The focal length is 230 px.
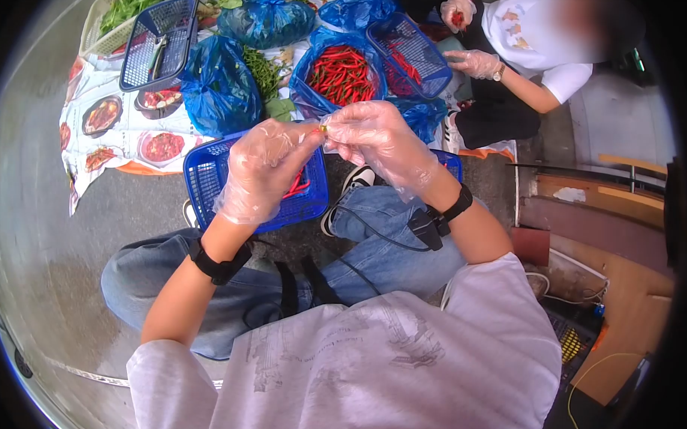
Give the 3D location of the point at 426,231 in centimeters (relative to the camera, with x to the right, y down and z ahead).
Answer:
(10.7, 2.2, 28.6)

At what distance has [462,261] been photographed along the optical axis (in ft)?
1.285

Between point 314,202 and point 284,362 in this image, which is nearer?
point 284,362

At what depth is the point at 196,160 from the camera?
0.466 m

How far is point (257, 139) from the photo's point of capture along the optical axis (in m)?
0.211

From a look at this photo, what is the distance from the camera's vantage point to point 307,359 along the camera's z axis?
263 millimetres

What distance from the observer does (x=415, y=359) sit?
8.38 inches

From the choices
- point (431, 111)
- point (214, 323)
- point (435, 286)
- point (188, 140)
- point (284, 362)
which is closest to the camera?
point (284, 362)

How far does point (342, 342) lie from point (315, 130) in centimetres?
25.1

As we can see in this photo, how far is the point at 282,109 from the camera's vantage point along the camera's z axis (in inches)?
26.55

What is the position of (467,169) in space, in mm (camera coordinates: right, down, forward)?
(619, -224, 1013)

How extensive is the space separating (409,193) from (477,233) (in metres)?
0.152

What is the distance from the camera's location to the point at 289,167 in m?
0.245

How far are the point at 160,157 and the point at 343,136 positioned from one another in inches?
26.86

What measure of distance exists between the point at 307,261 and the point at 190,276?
1.181 ft

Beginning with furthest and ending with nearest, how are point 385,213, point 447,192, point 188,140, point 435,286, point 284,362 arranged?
point 188,140, point 385,213, point 435,286, point 447,192, point 284,362

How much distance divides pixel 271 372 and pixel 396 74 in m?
0.951

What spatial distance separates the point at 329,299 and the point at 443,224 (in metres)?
0.272

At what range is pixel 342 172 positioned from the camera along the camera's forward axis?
30.94 inches

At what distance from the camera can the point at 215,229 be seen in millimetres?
244

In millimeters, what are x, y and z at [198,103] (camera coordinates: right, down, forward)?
(-393, -307, 487)

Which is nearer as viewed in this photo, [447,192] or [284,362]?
[284,362]
